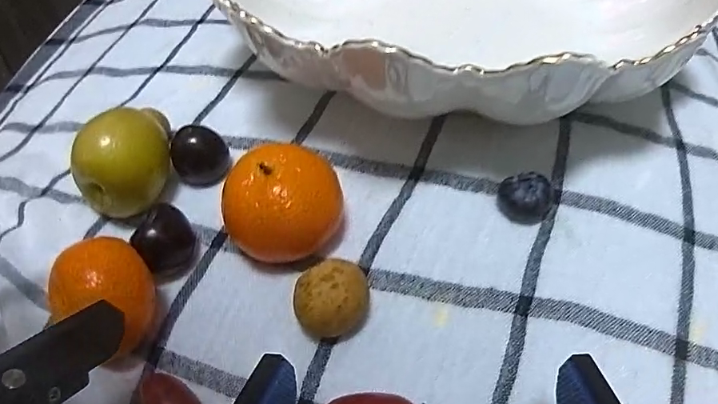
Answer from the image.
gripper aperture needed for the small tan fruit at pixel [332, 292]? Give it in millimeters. Around 25 millimeters across.
